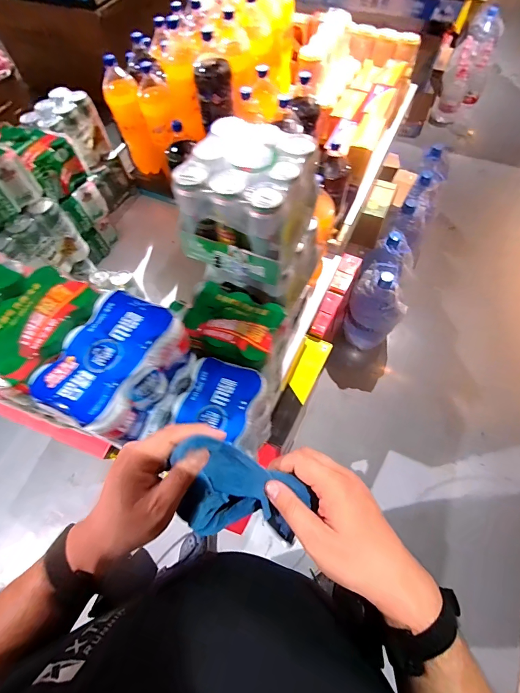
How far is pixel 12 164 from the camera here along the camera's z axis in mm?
760

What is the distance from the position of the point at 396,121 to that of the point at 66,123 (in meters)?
1.256

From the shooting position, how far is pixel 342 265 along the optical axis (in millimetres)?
1497

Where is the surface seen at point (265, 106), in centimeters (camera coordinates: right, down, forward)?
(1.5, -69.1, 98.1)

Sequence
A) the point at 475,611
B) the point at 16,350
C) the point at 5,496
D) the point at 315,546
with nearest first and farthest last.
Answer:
the point at 315,546 → the point at 16,350 → the point at 475,611 → the point at 5,496

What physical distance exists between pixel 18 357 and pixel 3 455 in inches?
67.13

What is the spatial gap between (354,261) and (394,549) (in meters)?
1.314

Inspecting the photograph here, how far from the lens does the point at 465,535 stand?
4.981ft

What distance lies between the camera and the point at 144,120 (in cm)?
114.4

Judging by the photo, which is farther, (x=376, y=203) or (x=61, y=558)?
(x=376, y=203)

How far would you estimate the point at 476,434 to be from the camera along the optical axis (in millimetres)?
1730

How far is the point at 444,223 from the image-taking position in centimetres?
219.1

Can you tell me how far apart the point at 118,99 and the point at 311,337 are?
3.424 feet

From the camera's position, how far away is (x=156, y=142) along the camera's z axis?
1.218m

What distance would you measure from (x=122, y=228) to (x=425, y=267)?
76.13 inches

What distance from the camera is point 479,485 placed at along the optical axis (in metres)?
1.541

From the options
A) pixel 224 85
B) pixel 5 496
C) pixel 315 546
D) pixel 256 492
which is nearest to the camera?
pixel 315 546

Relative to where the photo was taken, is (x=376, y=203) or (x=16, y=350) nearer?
(x=16, y=350)

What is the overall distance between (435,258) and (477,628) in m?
1.973

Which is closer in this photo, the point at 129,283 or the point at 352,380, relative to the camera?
the point at 129,283

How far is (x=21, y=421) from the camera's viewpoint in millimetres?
1081

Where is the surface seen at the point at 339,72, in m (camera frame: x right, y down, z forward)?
(0.317, -1.089, 1.357)

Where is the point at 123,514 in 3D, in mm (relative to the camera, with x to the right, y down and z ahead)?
(-127, 157, 319)
